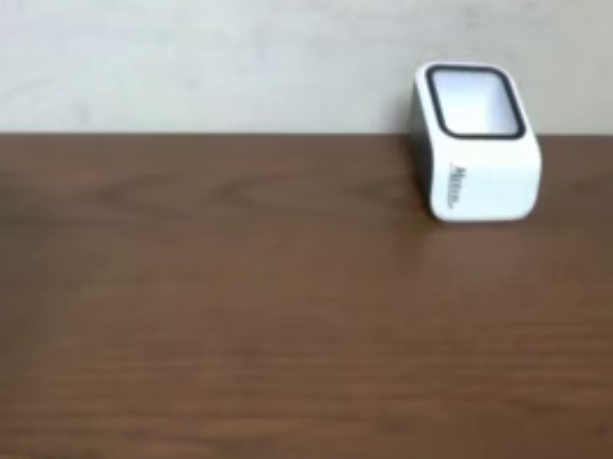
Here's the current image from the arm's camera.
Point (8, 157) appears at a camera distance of 24.9 inches.
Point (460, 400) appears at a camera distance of 16.8 inches.
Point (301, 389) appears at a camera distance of 17.1 inches.
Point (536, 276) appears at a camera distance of 20.9 inches.
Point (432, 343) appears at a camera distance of 18.4 inches.
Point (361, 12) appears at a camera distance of 25.1 inches.
